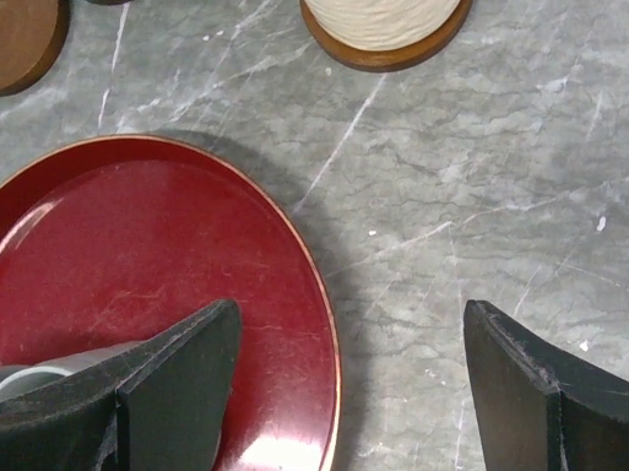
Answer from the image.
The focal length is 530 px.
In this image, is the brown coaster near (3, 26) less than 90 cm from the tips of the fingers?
yes
